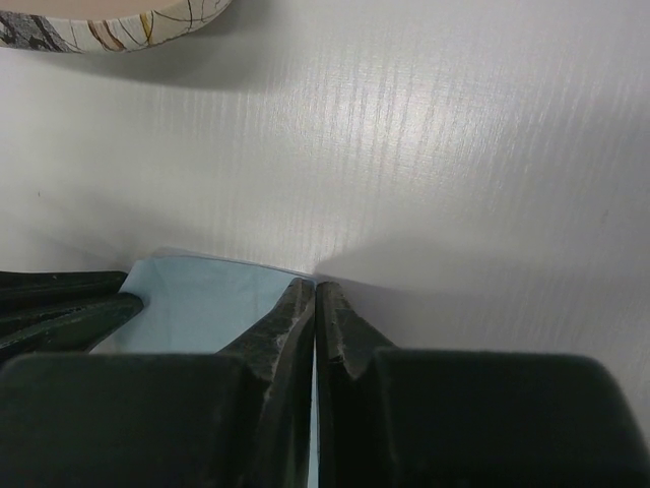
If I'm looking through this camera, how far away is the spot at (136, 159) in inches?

7

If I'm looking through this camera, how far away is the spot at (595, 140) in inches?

4

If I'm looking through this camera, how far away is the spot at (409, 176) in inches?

5

